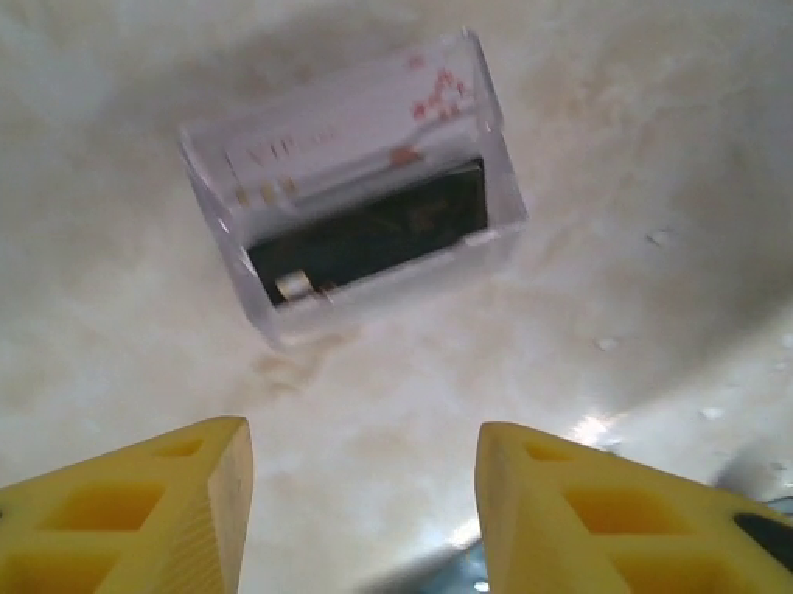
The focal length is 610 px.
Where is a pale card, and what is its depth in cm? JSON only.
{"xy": [339, 136], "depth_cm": 20.1}
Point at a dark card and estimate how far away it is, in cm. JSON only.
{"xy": [373, 237], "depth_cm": 21.1}
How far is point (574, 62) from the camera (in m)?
0.265
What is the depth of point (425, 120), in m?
0.209
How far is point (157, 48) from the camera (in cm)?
25.5
